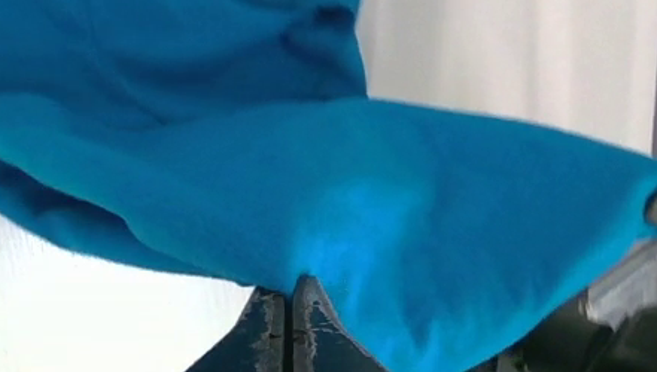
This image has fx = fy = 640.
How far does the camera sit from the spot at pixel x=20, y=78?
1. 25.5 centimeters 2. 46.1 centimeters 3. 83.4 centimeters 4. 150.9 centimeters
1
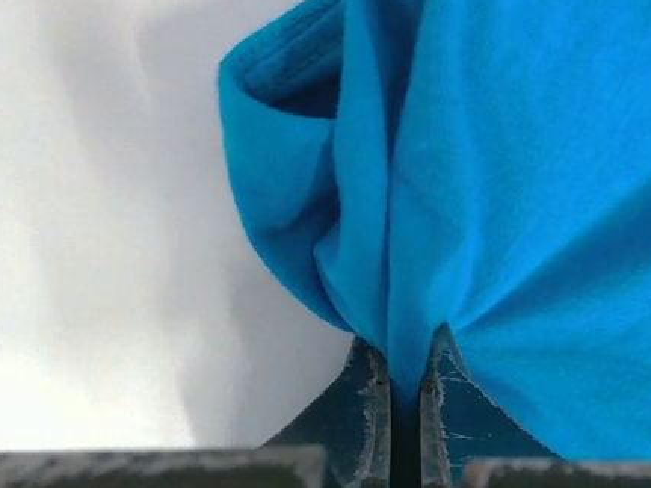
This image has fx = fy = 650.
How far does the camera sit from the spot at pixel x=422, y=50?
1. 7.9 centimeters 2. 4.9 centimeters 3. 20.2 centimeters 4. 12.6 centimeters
4
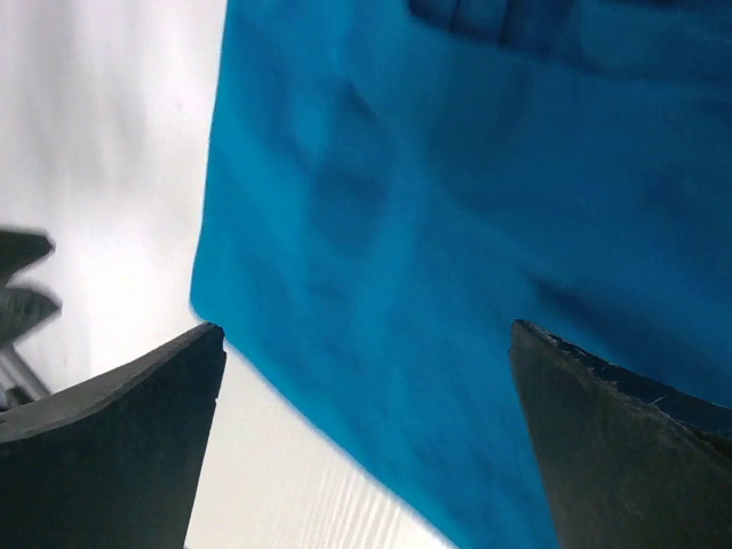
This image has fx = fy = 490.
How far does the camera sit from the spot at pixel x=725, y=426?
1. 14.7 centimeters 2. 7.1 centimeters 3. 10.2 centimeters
2
